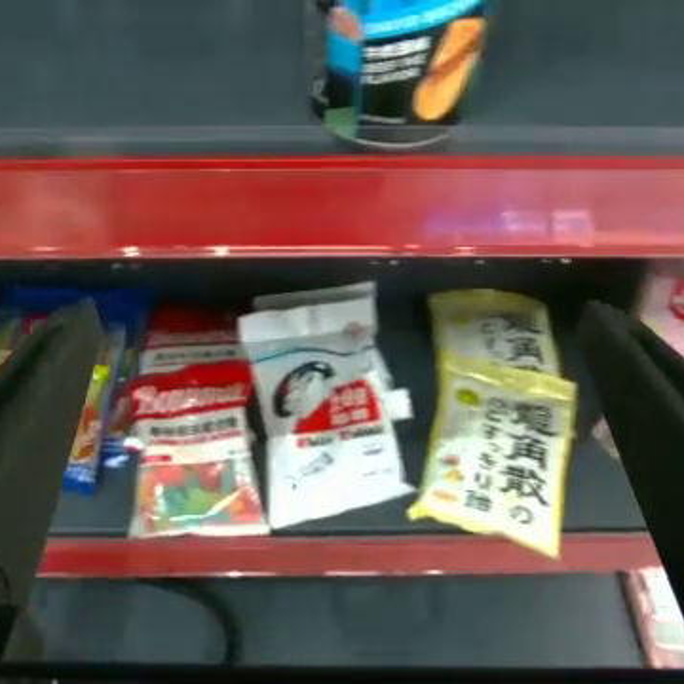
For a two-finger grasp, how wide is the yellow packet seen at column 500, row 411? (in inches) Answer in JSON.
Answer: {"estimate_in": 4.9}
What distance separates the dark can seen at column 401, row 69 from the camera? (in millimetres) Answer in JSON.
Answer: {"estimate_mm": 221}
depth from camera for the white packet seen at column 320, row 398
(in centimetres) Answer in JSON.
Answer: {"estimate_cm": 61.3}
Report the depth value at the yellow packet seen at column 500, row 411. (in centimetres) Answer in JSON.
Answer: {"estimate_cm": 62.9}
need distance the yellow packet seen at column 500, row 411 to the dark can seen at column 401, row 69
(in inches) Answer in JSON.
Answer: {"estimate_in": 18.6}
